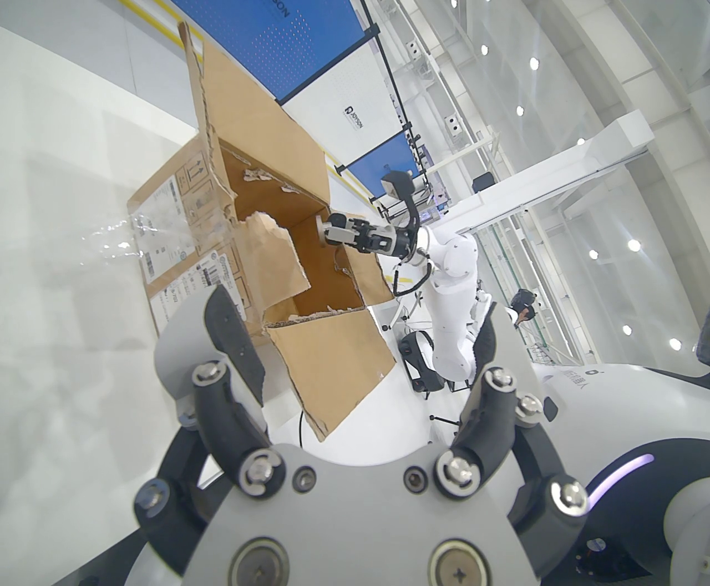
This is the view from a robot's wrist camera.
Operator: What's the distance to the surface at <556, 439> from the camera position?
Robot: Approximately 33 centimeters.
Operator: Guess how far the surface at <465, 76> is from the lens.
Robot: Close to 569 centimeters.
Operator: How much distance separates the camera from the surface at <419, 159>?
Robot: The depth is 383 centimeters.
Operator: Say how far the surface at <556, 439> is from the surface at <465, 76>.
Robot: Estimated: 765 centimeters.
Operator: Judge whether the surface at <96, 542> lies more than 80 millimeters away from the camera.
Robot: yes
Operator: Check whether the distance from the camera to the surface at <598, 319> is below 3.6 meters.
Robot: no
